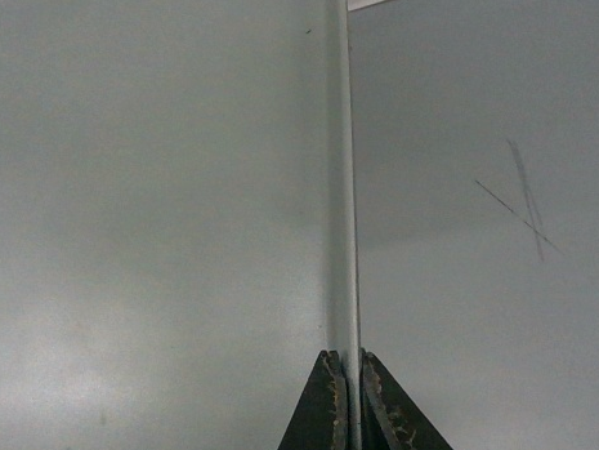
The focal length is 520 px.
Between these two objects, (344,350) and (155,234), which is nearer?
(344,350)

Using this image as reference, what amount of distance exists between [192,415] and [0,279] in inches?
2.86

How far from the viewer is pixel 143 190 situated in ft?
0.465

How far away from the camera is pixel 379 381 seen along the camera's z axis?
0.280ft

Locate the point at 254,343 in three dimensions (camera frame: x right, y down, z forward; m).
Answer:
(-0.010, 0.027, 0.114)

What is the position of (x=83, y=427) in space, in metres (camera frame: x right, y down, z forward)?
(-0.050, 0.047, 0.117)

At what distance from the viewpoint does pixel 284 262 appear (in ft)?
0.395

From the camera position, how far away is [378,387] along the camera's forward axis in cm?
8.4

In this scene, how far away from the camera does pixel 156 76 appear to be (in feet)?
0.526

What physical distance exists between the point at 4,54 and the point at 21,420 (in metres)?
0.133

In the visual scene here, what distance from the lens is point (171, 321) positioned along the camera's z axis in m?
0.122

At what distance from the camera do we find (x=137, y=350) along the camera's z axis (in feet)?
0.398

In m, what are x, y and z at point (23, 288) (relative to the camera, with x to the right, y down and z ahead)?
(-0.075, 0.017, 0.139)

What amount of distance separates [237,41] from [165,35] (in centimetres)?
2.7

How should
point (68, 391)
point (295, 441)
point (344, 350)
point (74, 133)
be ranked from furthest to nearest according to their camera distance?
point (74, 133), point (68, 391), point (344, 350), point (295, 441)

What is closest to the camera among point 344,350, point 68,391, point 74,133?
point 344,350

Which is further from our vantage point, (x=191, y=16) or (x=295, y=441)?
(x=191, y=16)

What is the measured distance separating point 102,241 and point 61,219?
1.8 cm

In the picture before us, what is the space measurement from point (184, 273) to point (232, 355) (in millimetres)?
25

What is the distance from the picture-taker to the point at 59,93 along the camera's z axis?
170mm

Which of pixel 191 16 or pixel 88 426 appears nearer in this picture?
pixel 88 426

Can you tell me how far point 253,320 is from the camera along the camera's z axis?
117 millimetres

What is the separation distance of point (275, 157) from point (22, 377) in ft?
0.277
